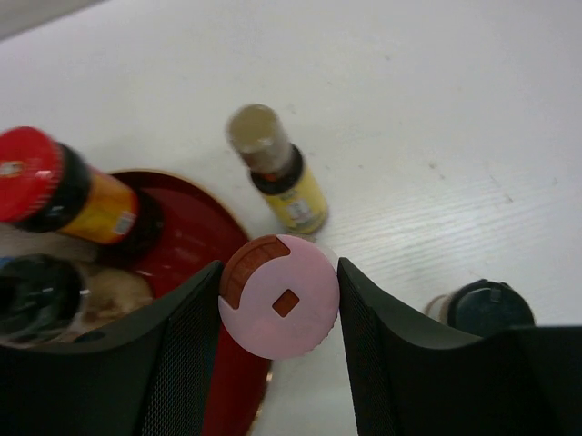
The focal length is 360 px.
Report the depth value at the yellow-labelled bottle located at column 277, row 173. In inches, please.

8.2 inches

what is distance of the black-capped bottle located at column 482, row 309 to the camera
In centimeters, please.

17.9 centimeters

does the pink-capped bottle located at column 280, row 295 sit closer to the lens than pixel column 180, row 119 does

Yes

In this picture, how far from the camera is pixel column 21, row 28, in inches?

19.0 inches

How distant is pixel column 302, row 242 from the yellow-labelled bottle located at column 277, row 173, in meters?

0.077 meters

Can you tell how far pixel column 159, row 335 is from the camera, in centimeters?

7.7 centimeters

